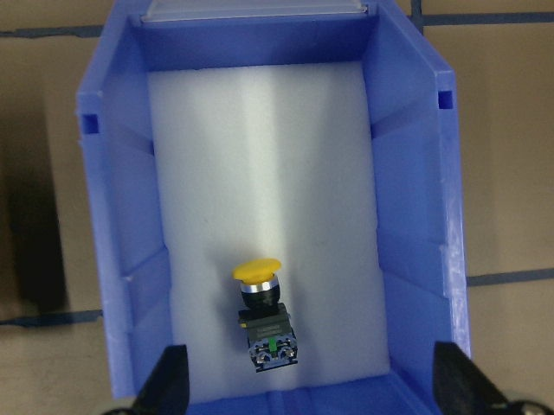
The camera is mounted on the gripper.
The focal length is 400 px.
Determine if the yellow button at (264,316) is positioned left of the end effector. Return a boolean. true
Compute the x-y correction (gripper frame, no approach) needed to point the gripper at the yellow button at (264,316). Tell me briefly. Go 2.3 centimeters to the left and 3.9 centimeters down.
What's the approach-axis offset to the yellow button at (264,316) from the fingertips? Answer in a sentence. The gripper's remaining advance to be level with the yellow button at (264,316) is 13.8 centimeters.
